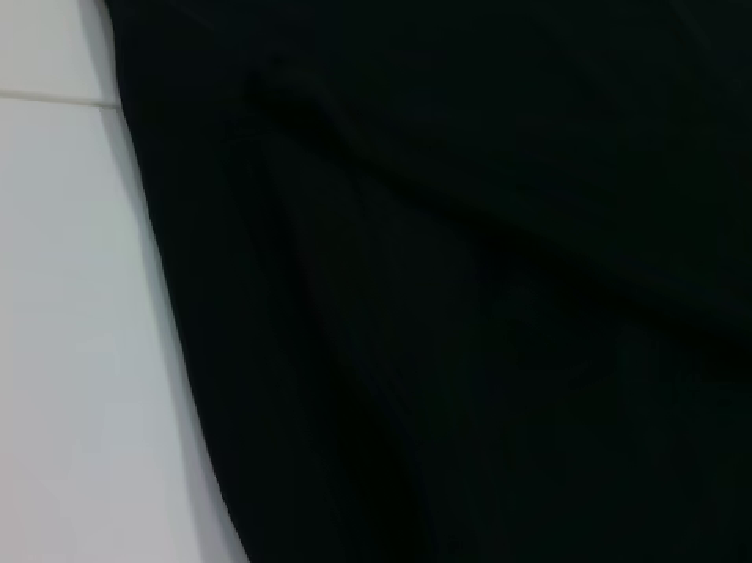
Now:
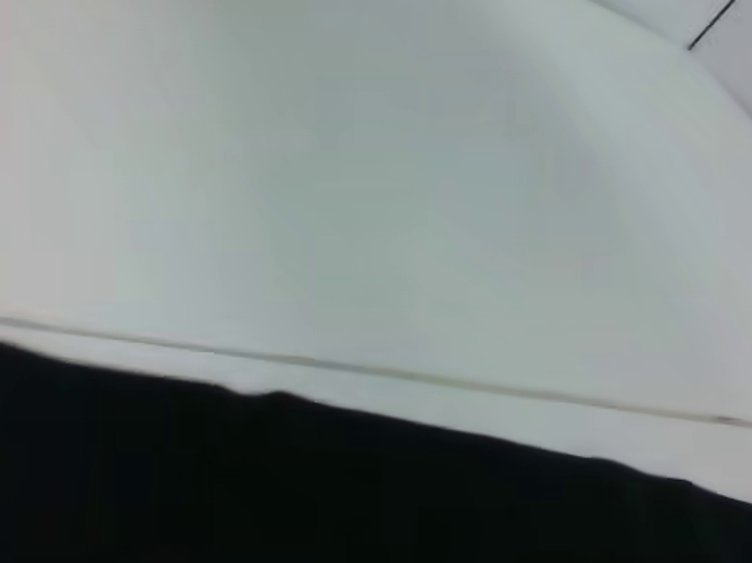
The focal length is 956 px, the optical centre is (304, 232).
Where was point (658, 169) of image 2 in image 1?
out of view
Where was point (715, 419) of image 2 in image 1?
out of view
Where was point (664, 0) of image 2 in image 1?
out of view
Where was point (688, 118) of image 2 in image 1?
out of view
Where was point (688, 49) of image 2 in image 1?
out of view
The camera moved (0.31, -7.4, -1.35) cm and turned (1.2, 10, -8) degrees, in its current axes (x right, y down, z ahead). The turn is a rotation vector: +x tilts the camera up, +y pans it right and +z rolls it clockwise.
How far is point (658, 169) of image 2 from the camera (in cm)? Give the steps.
Match in image 1: out of view, so can't triangulate
Depth: about 78.5 cm
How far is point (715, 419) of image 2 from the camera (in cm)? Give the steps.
Match in image 1: out of view, so can't triangulate
Depth: about 53.7 cm
